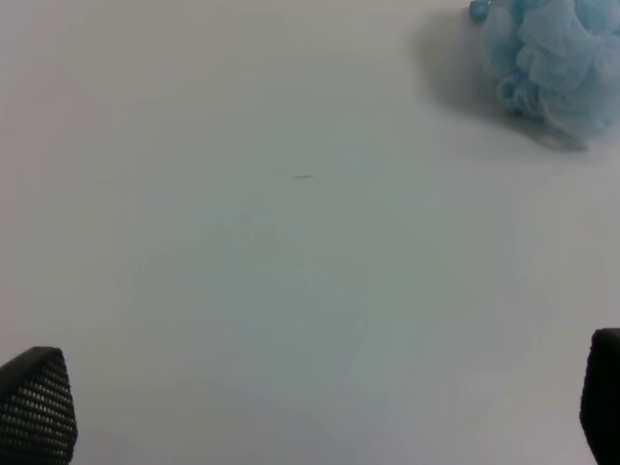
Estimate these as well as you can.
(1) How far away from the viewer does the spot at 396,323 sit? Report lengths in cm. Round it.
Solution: 39
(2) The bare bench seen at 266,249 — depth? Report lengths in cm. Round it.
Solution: 42
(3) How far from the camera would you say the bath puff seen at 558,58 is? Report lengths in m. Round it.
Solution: 0.42
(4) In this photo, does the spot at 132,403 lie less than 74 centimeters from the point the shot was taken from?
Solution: Yes.
